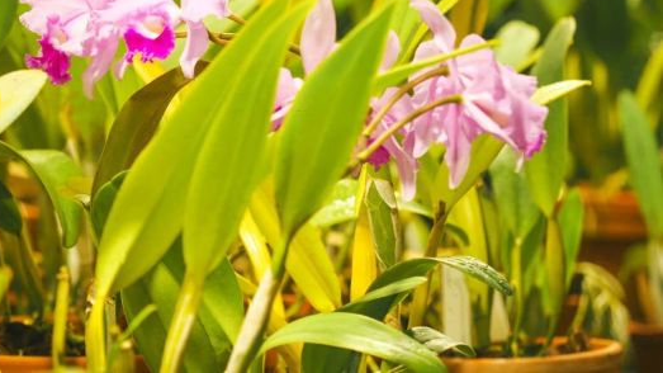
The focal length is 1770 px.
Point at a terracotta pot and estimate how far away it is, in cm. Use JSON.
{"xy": [610, 226], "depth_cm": 198.4}
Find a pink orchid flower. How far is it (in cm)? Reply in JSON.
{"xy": [478, 97], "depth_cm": 107.7}
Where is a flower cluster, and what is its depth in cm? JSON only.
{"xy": [430, 97], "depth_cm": 111.6}
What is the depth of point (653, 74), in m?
2.177
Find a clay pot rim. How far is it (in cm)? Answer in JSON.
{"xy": [550, 359], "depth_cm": 130.9}
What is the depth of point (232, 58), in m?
1.006
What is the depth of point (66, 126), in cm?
145.2
